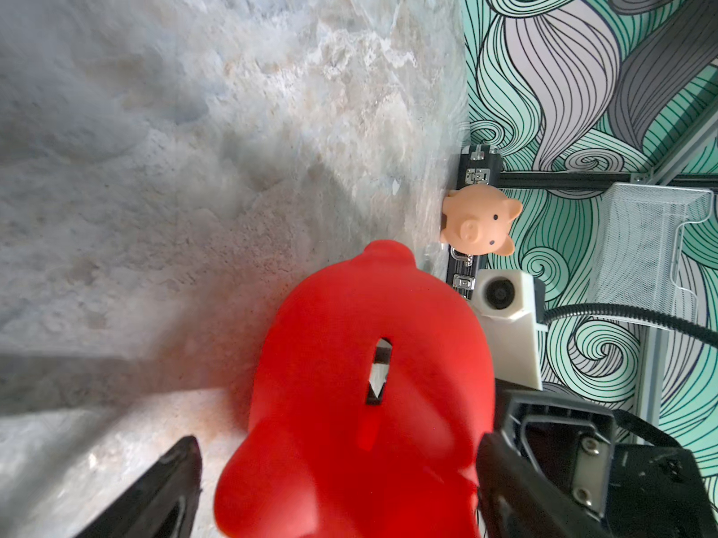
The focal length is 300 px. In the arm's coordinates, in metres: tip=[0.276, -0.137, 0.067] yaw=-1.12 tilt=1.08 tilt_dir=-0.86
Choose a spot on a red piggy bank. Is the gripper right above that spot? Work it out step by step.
Red piggy bank: pixel (351, 462)
Going straight down, the gripper lands at: (336, 444)
Gap right in the picture ≈ 0.000 m
Gap up in the picture ≈ -0.003 m
Picture right, in the arm's axes = (cos(yaw), sin(yaw)) = (cos(-1.12), sin(-1.12)) = (0.436, -0.900)
Picture up, in the arm's axes = (-sin(yaw), cos(yaw)) = (0.900, 0.436)
Move = gap right × picture right + gap up × picture up = 0.000 × (0.436, -0.900) + (-0.003) × (0.900, 0.436) = (-0.003, -0.001) m
New position = tip + move = (0.276, -0.137) + (-0.003, -0.001) = (0.273, -0.138) m
Distance to move = √((-0.003)² + (-0.001)²) = 0.003 m
Lined up (within 0.02 m)? 0.003 < 0.02, so yes
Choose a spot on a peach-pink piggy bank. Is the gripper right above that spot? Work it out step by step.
Peach-pink piggy bank: pixel (479, 211)
Going straight down, the gripper lands at: (336, 444)
Gap right in the picture ≈ 0.439 m
Gap up in the picture ≈ 0.048 m
Picture right, in the arm's axes = (cos(yaw), sin(yaw)) = (cos(-1.12), sin(-1.12)) = (0.436, -0.900)
Picture up, in the arm's axes = (-sin(yaw), cos(yaw)) = (0.900, 0.436)
Move = gap right × picture right + gap up × picture up = 0.439 × (0.436, -0.900) + 0.048 × (0.900, 0.436) = (0.235, -0.374) m
New position = tip + move = (0.276, -0.137) + (0.235, -0.374) = (0.511, -0.511) m
Distance to move = √(0.235² + (-0.374)²) = 0.442 m
Lined up (within 0.02 m)? 0.442 ≥ 0.02, so no
